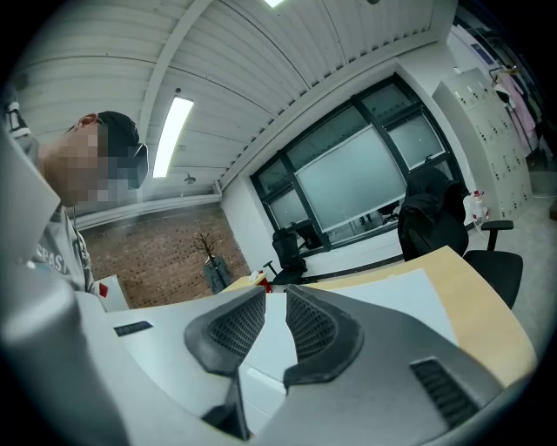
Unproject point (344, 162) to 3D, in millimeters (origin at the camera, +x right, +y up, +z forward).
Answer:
(1202, 1044, 2047)

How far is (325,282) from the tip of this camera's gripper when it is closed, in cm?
82.8

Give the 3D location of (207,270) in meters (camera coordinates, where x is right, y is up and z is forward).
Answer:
(-1.446, -1.031, 2.541)

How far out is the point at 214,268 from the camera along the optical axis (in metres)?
2.579

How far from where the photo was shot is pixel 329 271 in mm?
2361

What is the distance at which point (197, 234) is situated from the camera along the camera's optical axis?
2.822 metres

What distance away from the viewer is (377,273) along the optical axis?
62.3 centimetres

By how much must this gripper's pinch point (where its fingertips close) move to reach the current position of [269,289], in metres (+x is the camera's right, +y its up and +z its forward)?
(-0.128, -1.424, 2.591)

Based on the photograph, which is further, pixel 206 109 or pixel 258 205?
pixel 258 205

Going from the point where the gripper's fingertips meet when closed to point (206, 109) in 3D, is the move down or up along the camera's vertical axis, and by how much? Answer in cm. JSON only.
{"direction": "up", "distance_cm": 151.9}

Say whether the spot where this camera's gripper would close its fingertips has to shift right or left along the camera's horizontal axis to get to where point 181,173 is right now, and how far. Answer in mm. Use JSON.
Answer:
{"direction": "left", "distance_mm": 1858}

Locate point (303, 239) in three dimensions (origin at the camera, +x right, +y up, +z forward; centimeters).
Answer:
(60.0, -38.9, 280.6)

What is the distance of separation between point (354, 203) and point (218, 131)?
2573mm

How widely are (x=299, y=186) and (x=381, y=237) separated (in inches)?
68.10

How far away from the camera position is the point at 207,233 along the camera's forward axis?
3.007m

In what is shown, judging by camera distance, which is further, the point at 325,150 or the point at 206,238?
the point at 206,238

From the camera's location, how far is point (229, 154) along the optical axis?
2465mm

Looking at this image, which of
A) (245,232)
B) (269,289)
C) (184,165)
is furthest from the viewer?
(245,232)

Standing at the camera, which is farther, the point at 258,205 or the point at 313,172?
the point at 258,205

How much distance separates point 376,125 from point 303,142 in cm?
137.4

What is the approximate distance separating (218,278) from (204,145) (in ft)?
8.502

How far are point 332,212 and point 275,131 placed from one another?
71.24 inches

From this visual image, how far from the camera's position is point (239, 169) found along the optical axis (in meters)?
2.803

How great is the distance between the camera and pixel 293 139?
7.907ft

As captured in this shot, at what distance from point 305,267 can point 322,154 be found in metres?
2.030

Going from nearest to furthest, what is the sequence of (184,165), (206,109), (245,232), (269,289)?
1. (206,109)
2. (184,165)
3. (269,289)
4. (245,232)

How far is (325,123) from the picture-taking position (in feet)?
6.759
